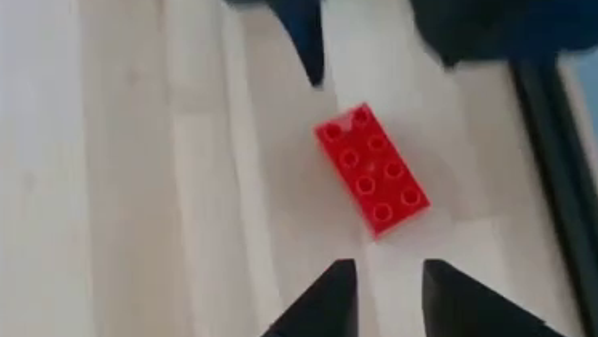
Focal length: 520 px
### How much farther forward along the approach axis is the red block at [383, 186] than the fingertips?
162 millimeters

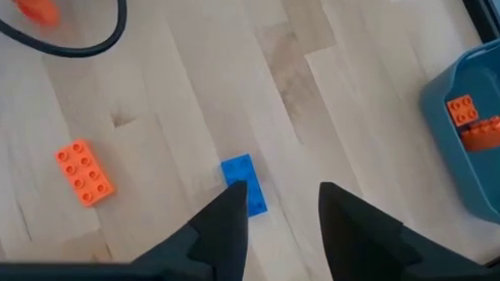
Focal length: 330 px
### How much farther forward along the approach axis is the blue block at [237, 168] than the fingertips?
231 millimeters

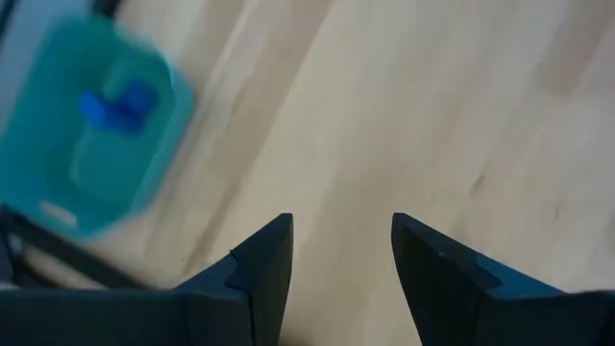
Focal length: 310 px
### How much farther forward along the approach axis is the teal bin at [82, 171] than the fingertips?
257 millimeters

